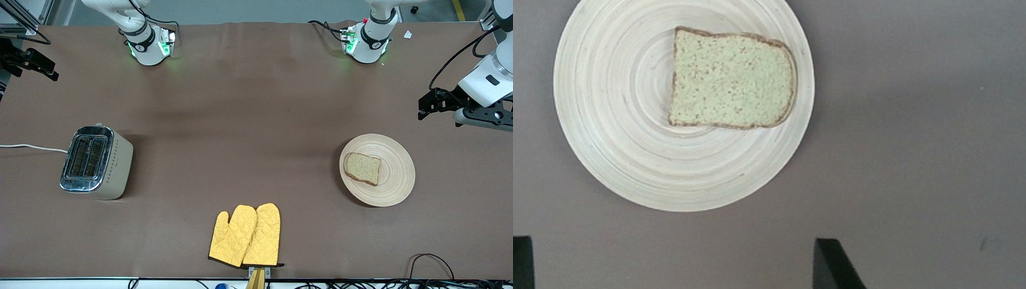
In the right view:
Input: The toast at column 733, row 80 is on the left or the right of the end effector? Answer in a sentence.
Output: Horizontally, the toast at column 733, row 80 is offset from the gripper to the right.
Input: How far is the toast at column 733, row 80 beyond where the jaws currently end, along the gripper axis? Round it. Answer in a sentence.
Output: In the pointing direction, the distance still to close between the jaws and the toast at column 733, row 80 is 15 inches.
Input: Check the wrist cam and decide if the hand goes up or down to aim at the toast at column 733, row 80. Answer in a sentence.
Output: Pointing the TCP at the toast at column 733, row 80 means moving it in the image up.
